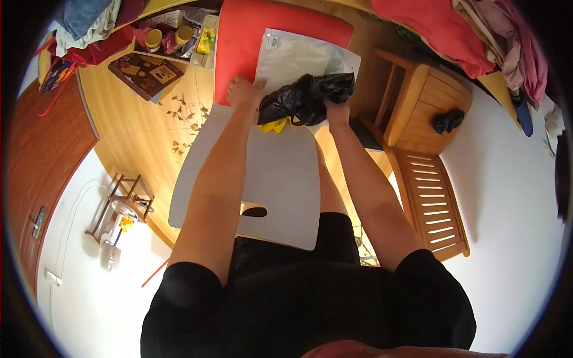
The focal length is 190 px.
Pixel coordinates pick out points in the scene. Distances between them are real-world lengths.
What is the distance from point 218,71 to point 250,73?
107mm

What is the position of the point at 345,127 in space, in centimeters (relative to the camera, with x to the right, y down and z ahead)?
(14.1, -12.4, 43.2)

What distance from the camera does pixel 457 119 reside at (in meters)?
0.542

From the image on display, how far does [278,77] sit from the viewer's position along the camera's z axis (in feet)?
1.603

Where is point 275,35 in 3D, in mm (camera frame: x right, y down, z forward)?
(-35, -379, 384)

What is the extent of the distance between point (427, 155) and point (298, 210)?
2.444 ft

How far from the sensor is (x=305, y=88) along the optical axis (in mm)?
482

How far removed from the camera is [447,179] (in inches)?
26.02

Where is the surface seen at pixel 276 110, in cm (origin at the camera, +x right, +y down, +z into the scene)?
(-3.4, -19.3, 50.7)

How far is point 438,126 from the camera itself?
544 millimetres

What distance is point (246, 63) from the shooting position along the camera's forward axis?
44.6 cm

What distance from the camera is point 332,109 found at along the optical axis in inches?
18.59

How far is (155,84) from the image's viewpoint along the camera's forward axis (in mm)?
609

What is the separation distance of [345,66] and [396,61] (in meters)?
0.399

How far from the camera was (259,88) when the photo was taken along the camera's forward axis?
17.57 inches
